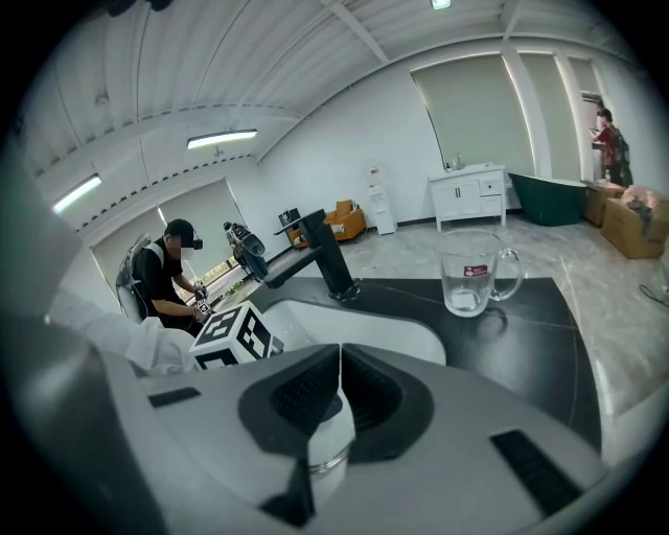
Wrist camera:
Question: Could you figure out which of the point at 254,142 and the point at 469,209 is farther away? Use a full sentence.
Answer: As for the point at 254,142 and the point at 469,209, the farther away is the point at 254,142.

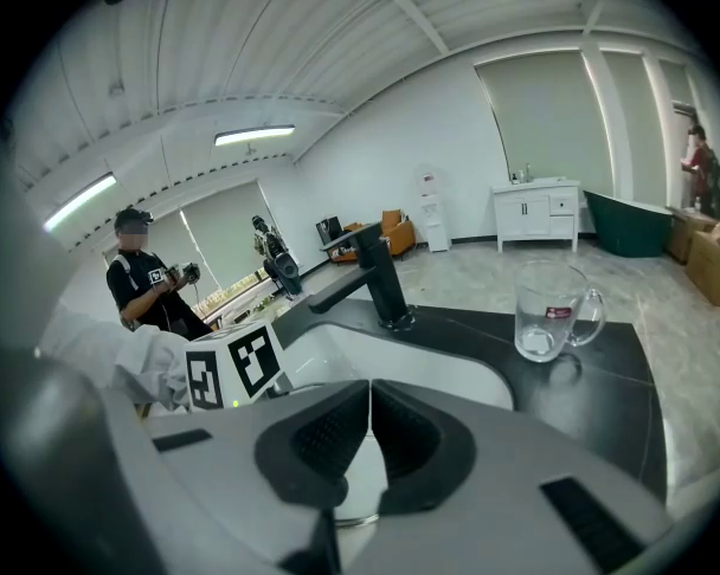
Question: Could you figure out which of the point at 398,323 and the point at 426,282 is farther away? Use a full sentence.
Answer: As for the point at 398,323 and the point at 426,282, the farther away is the point at 426,282.

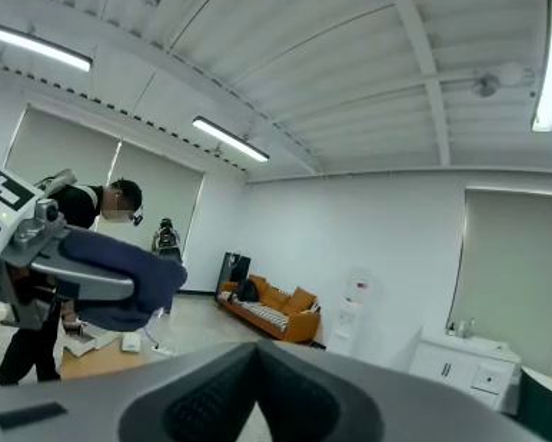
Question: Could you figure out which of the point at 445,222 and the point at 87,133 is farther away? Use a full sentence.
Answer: As for the point at 445,222 and the point at 87,133, the farther away is the point at 87,133.

